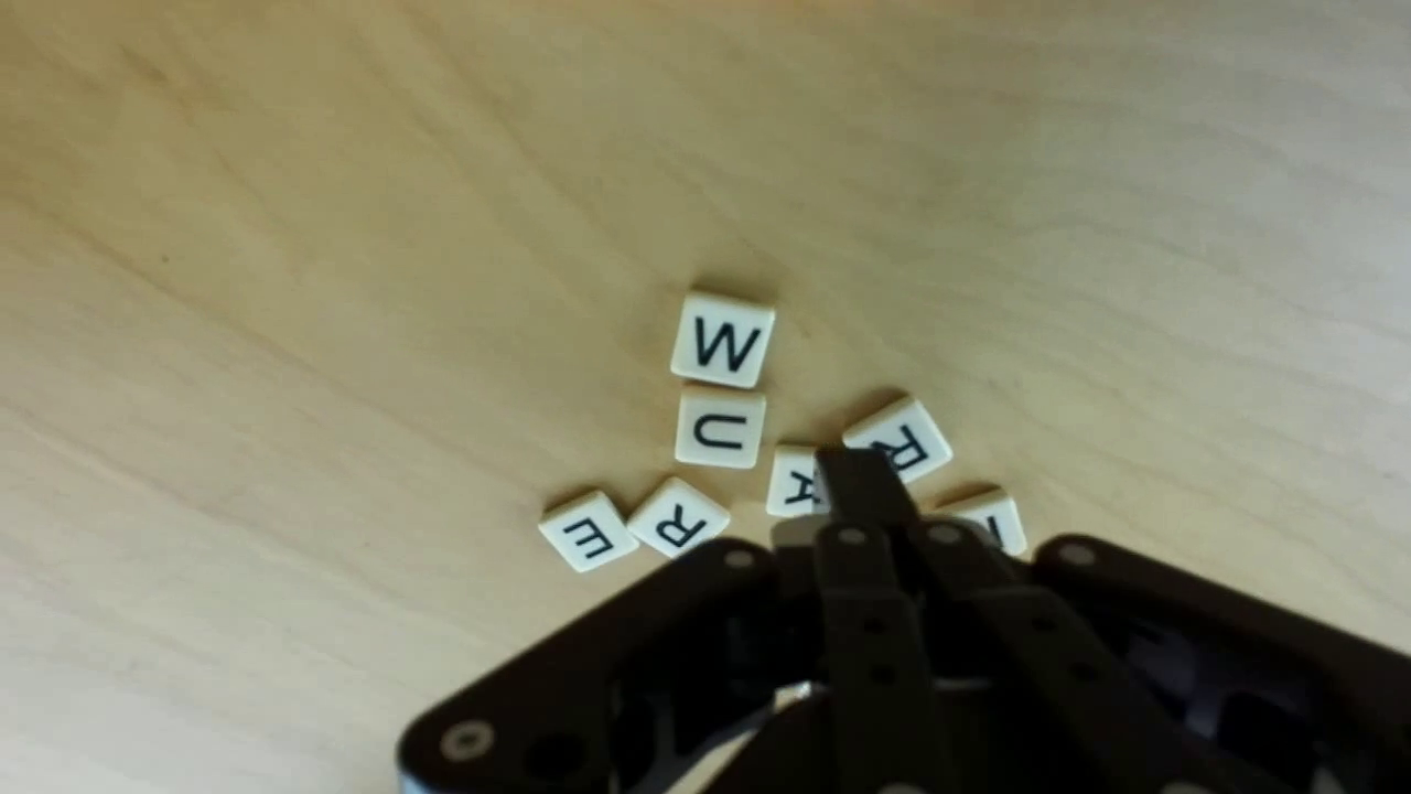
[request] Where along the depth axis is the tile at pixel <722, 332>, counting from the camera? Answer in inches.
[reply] 6.5 inches.
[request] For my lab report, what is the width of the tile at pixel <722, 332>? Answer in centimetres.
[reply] 1.8 centimetres.
